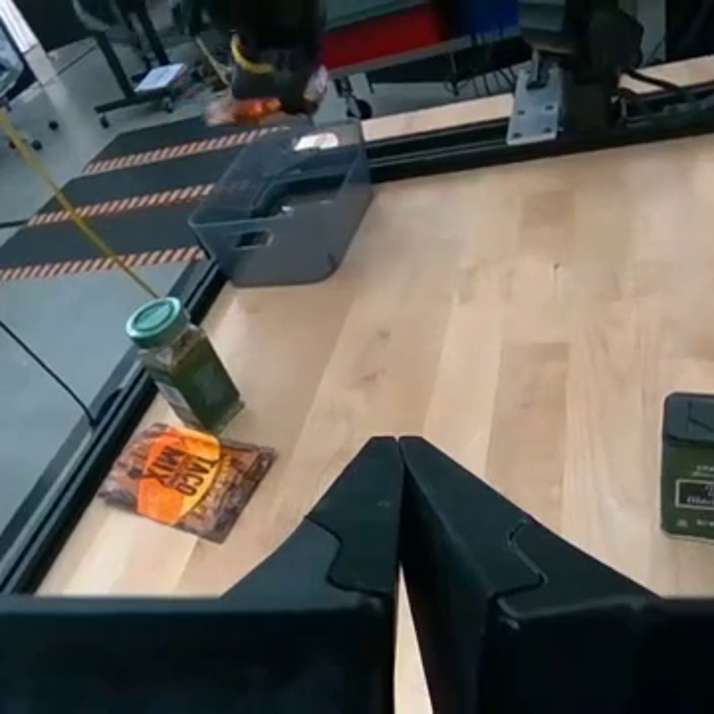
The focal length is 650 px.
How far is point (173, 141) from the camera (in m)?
3.866
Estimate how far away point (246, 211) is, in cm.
72.2
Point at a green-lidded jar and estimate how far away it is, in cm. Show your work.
Pixel: (183, 365)
Edges: (146, 304), (221, 428)
Apparent size = √((221 − 146)² + (428 − 304)²) = 145 px
Physical size ≈ 11.4 cm
Depth = focal length × physical size / apparent size = 650 × 11.4 / 145 = 51.1 cm
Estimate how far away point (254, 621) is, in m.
0.034
